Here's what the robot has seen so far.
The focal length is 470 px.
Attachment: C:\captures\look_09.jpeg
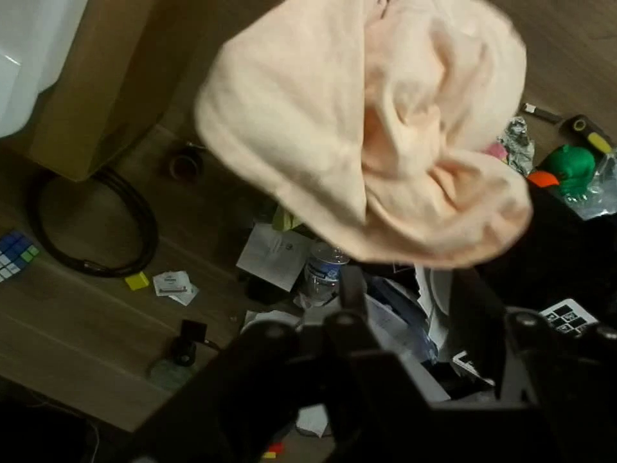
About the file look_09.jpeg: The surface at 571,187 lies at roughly 67.1 cm from the camera.
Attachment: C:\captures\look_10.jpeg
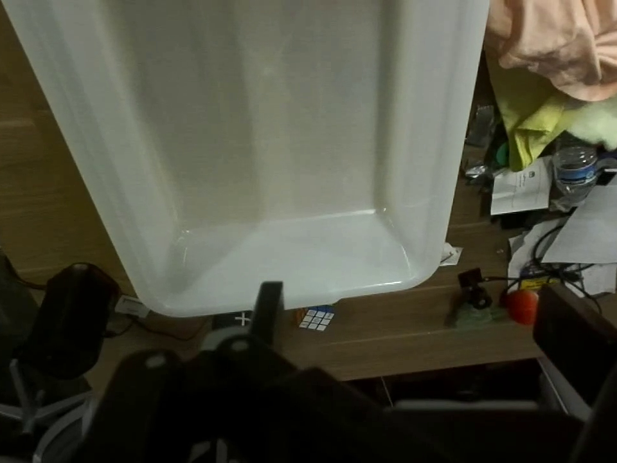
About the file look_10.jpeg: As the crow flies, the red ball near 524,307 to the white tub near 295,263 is 75.1 cm.
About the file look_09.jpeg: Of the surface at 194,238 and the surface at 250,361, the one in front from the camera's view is the surface at 250,361.
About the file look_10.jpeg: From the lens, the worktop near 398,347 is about 116.5 cm away.
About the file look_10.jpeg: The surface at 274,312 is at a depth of 13.5 cm.
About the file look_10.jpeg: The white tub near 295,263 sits 46.2 cm from the camera.
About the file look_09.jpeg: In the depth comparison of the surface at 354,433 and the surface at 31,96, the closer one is the surface at 354,433.
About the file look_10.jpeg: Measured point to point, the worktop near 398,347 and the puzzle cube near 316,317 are 31.5 cm apart.
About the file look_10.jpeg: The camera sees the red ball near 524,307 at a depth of 101.9 cm.
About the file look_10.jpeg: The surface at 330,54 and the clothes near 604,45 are 40.0 cm apart.
